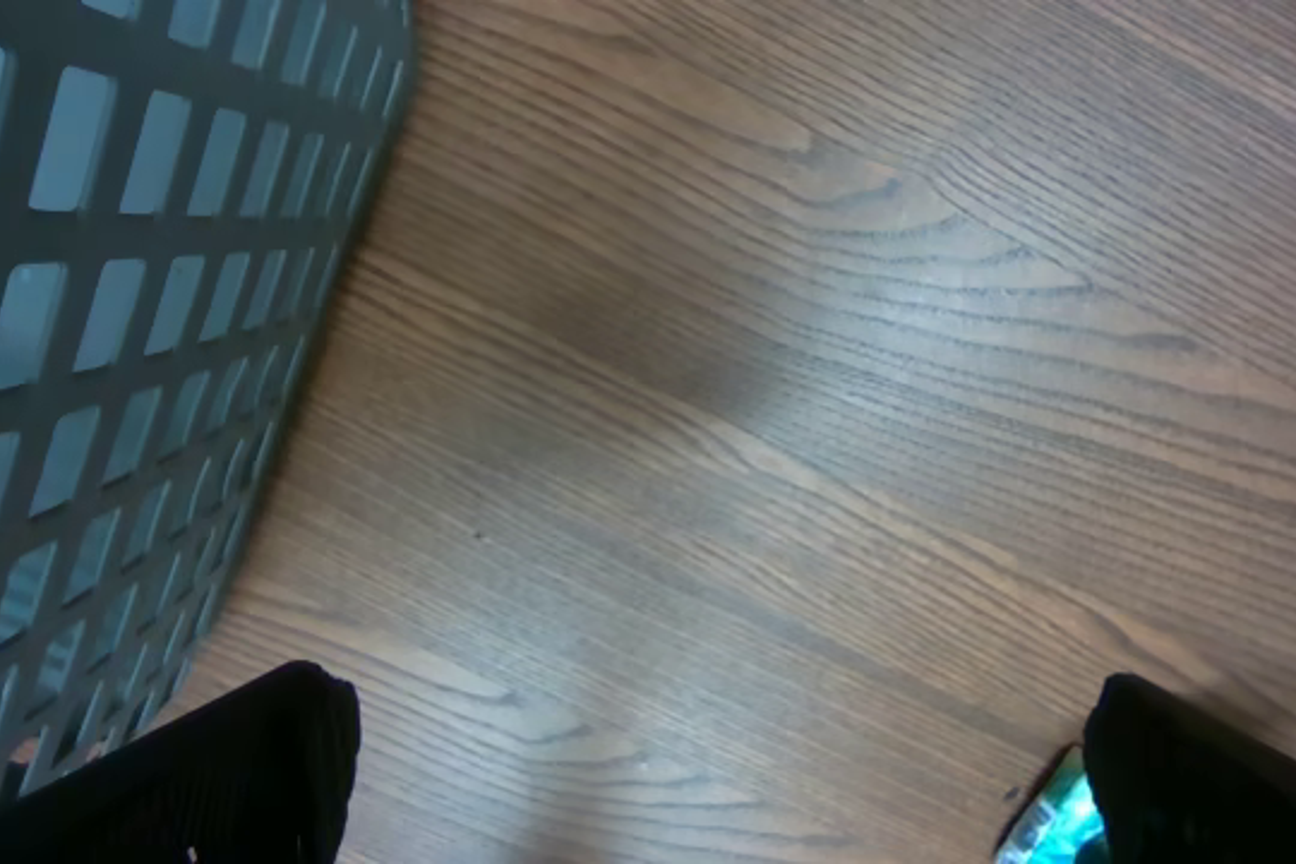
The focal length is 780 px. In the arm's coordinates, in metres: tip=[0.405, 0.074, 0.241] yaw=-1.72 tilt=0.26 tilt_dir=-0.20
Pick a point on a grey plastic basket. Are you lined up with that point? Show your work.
Grey plastic basket: at (169, 128)
Going straight down, the gripper lands at: (706, 399)
Gap right in the image: about -0.113 m
Gap up in the image: about 0.081 m
Image right, in the arm's axes = (cos(yaw), sin(yaw)) = (cos(-1.72), sin(-1.72)) = (-0.149, -0.989)
Image up, in the arm's axes = (-sin(yaw), cos(yaw)) = (0.989, -0.149)
Move = gap right * image right + gap up * image up = -0.113 * (-0.149, -0.989) + 0.081 * (0.989, -0.149) = (0.097, 0.100) m
Goal = tip + move = (0.405, 0.074) + (0.097, 0.100) = (0.502, 0.174) m
Distance to move = sqrt(0.097^2 + 0.100^2) = 0.139 m
Lined up (within 0.02 m)? 0.139 >= 0.02, so no
